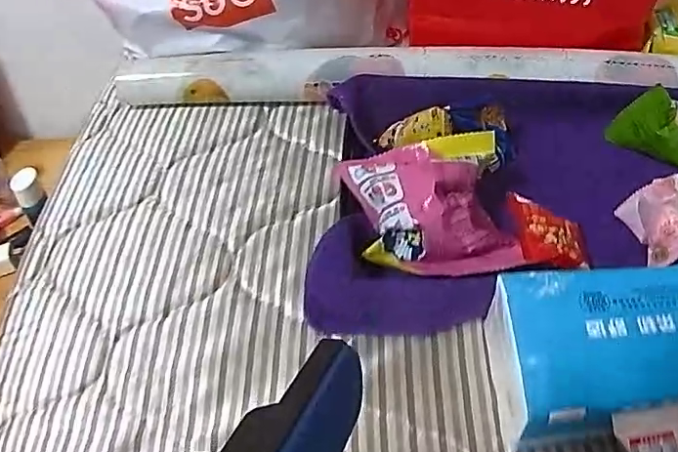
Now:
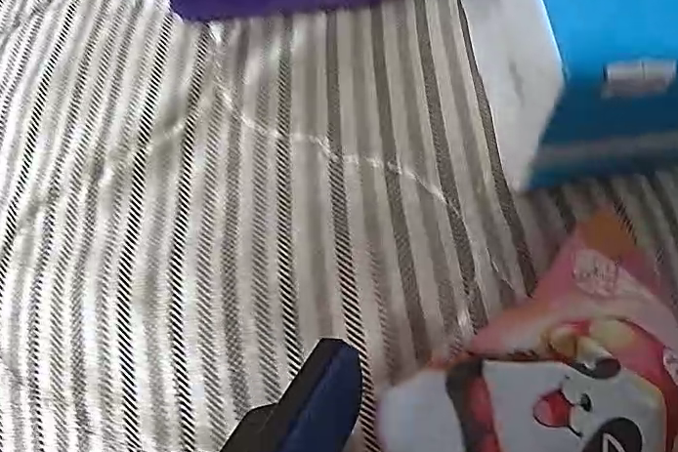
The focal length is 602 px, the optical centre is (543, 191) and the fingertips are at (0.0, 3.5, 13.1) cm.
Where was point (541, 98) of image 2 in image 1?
[520, 418]
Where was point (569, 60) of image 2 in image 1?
[531, 410]
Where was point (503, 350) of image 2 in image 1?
out of view
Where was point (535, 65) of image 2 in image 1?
[517, 402]
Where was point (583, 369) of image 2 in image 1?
out of view
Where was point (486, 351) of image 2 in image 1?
out of view
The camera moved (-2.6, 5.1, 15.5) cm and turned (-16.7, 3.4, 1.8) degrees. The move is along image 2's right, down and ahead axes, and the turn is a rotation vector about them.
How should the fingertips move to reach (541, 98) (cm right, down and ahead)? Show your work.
In image 1: (520, 418)
Lens distortion: too large to triangulate
Depth ≈ 14.4 cm
Right of the camera = (x − centre x) × depth ÷ focal length = (541 − 543) × 14.4 ÷ 602 = 0.0 cm
Down from the camera = (y − centre y) × depth ÷ focal length = (98 − 191) × 14.4 ÷ 602 = -2.2 cm
From the fingertips = (right, down, depth) − fingertips = (0.0, -2.2, 14.4) − (0.0, 3.5, 13.1) = (0.0, -5.7, 1.3) cm
Would the fingertips close on that exact spot? no
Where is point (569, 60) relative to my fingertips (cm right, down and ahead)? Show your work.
In image 1: (531, 410)
Lens distortion: too large to triangulate
Depth ≈ 13.1 cm
Right of the camera = (x − centre x) × depth ÷ focal length = (569 − 543) × 13.1 ÷ 602 = 0.6 cm
Down from the camera = (y − centre y) × depth ÷ focal length = (60 − 191) × 13.1 ÷ 602 = -2.9 cm
From the fingertips = (right, down, depth) − fingertips = (0.6, -2.9, 13.1) − (0.0, 3.5, 13.1) = (0.6, -6.4, 0.0) cm
Would the fingertips close on that exact spot? no
